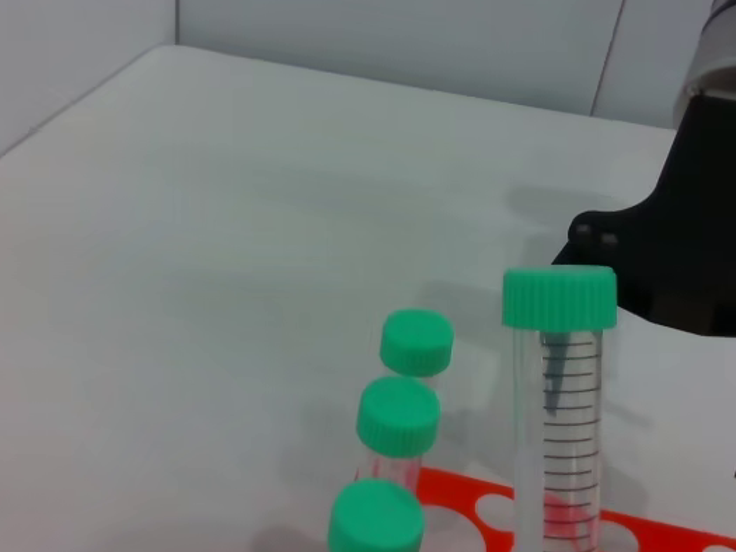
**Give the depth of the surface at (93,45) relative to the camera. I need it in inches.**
about 25 inches

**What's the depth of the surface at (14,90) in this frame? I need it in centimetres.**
about 54 centimetres

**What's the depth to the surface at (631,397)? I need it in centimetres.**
about 43 centimetres

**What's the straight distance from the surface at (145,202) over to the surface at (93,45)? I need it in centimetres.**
about 17 centimetres

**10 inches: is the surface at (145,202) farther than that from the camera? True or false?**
true

